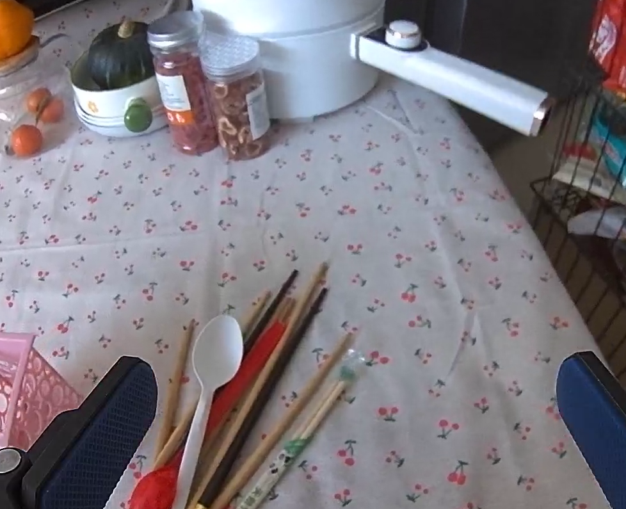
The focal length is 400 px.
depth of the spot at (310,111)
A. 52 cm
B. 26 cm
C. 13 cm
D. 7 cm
A
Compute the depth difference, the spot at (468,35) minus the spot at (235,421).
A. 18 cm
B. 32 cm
B
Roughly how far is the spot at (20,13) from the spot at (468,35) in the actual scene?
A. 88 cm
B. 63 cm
B
